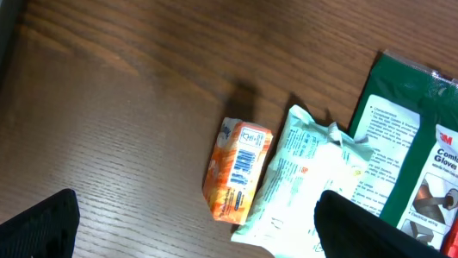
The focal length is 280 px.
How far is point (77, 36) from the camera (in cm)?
24.0
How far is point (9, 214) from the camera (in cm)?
23.8
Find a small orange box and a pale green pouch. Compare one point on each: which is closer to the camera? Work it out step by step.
Small orange box: at (241, 147), depth ≈ 20.3 cm
Pale green pouch: at (319, 162), depth ≈ 23.4 cm
Depths: 20.3 < 23.4
Closer: small orange box
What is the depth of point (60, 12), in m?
0.238
